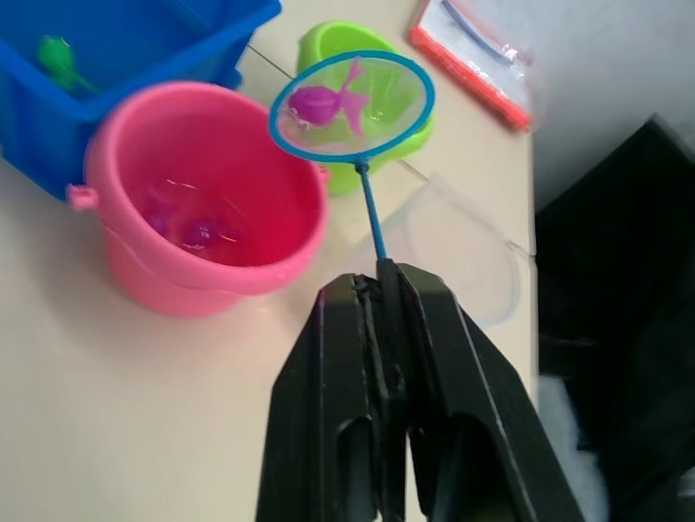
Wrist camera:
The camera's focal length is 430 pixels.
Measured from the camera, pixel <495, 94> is 599 millimetres away.
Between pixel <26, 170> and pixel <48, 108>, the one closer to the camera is pixel <48, 108>.
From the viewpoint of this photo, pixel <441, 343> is 64 millimetres away.
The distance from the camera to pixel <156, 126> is 216 millimetres.
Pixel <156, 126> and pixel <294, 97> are 73 millimetres apart.
